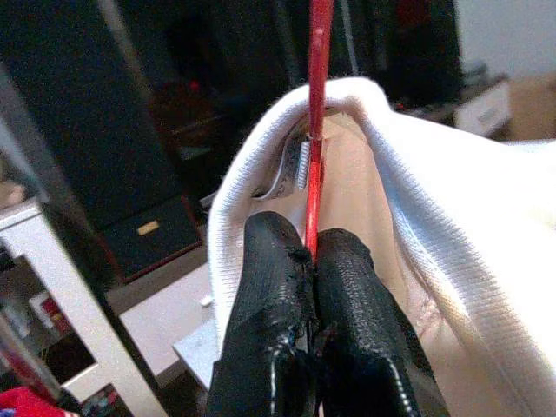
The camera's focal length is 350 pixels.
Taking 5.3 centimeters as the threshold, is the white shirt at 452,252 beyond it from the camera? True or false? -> True
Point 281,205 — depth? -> Its depth is about 11.0 centimeters.
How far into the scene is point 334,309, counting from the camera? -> About 6.5 centimeters from the camera.
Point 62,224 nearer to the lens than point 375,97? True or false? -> False
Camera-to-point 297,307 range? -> Around 6.1 centimeters.
